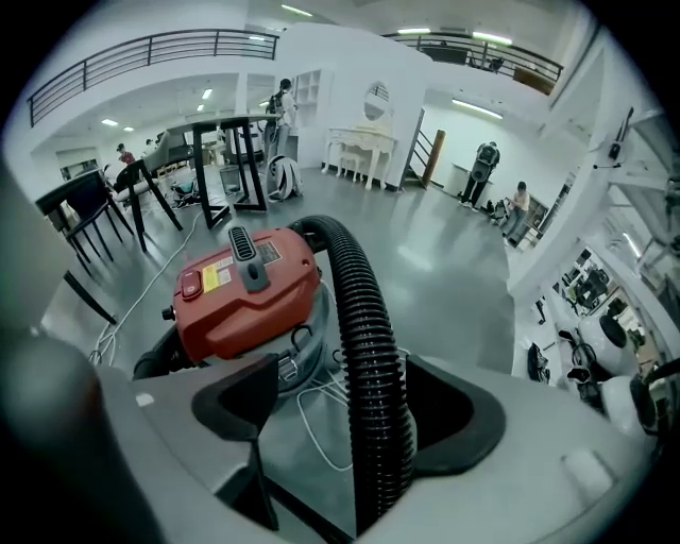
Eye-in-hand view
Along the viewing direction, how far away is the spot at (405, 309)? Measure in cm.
Depth: 76.8 cm.
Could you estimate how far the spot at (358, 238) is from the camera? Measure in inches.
46.0 in or so.
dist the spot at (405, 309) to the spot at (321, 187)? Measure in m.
About 1.871 m apart.
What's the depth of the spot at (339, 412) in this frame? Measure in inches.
Its depth is about 17.2 in.
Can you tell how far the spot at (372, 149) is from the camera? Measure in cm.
About 175.9 cm.
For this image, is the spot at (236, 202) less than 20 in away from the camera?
no
